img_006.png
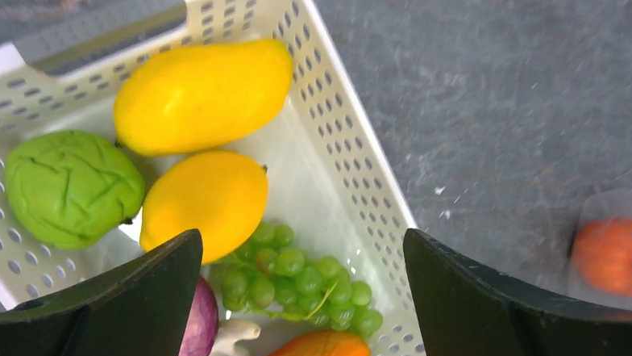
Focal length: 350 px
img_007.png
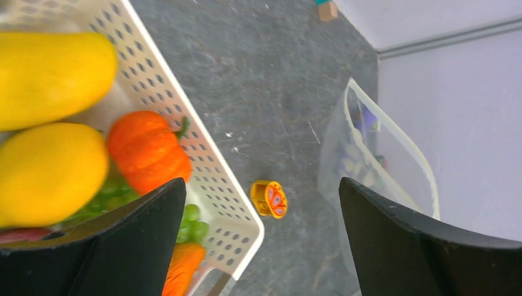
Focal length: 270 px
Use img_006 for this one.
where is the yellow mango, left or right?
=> left
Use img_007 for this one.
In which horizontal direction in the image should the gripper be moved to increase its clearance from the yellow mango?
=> right
